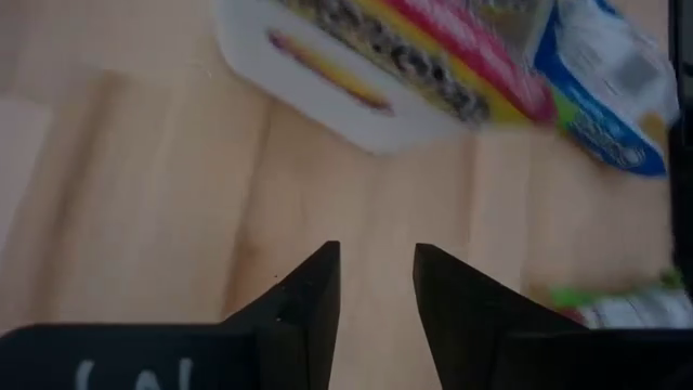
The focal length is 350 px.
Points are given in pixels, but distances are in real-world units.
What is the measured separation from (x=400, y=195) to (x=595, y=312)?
0.497 ft

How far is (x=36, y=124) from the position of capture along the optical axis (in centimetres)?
15.9

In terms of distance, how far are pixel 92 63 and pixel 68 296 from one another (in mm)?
111

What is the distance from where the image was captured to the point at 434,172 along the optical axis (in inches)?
8.84

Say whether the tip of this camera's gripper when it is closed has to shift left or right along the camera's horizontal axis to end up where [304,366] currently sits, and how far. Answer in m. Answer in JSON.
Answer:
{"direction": "left", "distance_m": 0.018}

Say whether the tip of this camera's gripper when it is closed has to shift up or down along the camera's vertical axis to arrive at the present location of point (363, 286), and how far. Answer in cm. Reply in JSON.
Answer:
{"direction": "down", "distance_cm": 3.1}

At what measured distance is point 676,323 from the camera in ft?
0.734

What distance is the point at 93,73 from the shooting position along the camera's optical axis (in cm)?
17.0

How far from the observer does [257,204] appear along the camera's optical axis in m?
0.186

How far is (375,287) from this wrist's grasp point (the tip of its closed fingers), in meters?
0.097

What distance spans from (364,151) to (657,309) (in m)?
0.219

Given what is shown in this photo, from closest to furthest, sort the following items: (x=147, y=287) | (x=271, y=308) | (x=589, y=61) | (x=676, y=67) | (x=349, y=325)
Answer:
(x=271, y=308)
(x=147, y=287)
(x=349, y=325)
(x=589, y=61)
(x=676, y=67)

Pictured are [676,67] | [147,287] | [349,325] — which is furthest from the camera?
[676,67]

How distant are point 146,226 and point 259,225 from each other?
53 millimetres

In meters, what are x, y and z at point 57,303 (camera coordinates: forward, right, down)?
(0.153, -0.129, 0.047)

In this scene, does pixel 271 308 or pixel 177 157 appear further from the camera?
pixel 177 157

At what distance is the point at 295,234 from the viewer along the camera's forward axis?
0.624 feet

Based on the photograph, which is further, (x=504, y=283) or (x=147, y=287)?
(x=504, y=283)

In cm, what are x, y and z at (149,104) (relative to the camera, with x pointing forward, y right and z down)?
(17.6, -10.1, -4.7)

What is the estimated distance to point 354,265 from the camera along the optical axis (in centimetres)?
19.9

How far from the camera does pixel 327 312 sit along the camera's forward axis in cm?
8.0

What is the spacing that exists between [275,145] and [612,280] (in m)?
0.269

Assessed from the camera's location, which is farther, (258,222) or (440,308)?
(258,222)

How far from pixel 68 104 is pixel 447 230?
0.214 m

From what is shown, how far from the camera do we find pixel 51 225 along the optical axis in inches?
6.15

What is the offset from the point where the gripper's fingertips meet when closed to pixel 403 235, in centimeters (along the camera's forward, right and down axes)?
(10.1, 2.2, 0.3)

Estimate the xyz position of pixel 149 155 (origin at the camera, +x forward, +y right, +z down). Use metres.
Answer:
(0.173, -0.099, -0.021)
